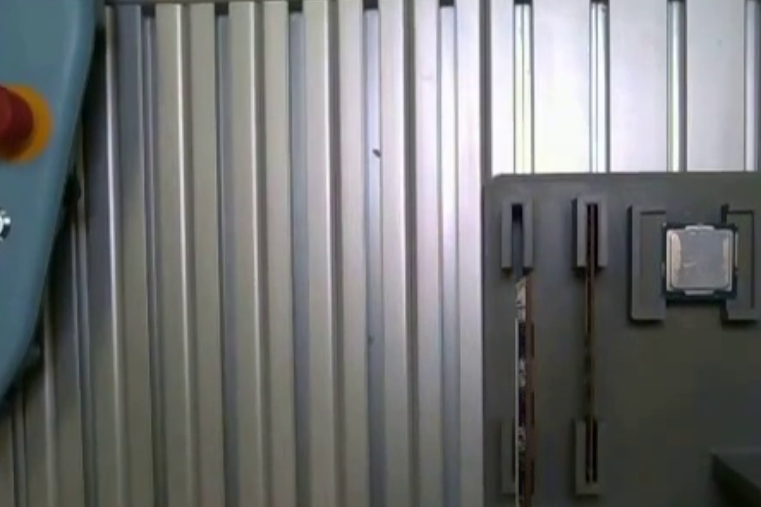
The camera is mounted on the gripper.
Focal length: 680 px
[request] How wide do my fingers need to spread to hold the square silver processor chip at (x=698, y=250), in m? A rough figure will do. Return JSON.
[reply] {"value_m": 0.03}
